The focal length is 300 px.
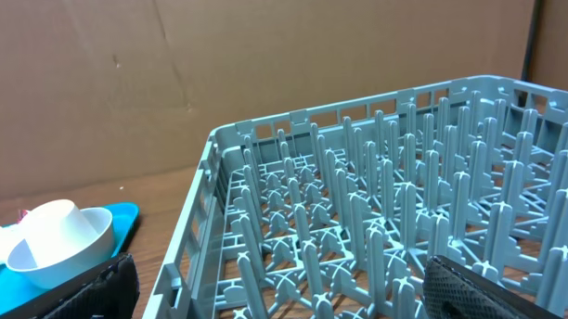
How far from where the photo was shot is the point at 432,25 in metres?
0.556

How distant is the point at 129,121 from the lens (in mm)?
583

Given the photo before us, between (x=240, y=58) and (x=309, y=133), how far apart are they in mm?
188

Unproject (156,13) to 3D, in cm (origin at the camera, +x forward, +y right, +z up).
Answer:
(50.4, -21.7, 24.8)

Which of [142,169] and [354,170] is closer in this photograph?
[354,170]

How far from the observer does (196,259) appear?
27.6 cm

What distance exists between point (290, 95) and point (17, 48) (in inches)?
19.12

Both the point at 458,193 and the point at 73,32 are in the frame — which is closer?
the point at 458,193

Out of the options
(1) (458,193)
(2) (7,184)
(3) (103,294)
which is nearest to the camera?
(3) (103,294)

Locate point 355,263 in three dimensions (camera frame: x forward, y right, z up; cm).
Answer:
(31.3, 7.5, -10.8)

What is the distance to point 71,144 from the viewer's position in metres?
0.593

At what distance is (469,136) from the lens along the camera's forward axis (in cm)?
45.0

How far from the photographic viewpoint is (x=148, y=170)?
633mm

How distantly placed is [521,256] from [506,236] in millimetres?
53

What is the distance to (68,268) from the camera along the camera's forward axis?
0.344 meters

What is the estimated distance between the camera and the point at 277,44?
545 millimetres

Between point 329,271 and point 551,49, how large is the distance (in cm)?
61.9
